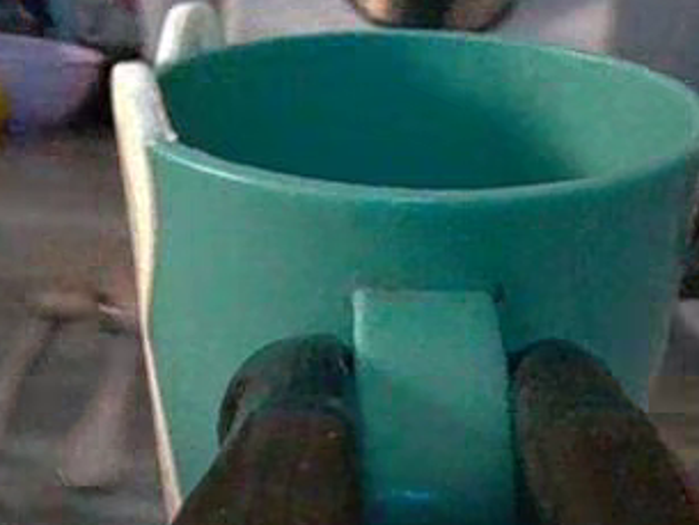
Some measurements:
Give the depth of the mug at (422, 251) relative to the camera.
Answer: about 9.4 cm
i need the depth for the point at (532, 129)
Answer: about 17.3 cm
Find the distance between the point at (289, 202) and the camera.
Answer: about 9.4 cm
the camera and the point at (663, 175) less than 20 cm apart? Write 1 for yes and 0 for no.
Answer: 1
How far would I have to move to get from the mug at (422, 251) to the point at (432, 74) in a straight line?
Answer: about 9.0 cm
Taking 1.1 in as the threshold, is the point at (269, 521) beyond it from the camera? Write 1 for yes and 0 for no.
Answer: 1
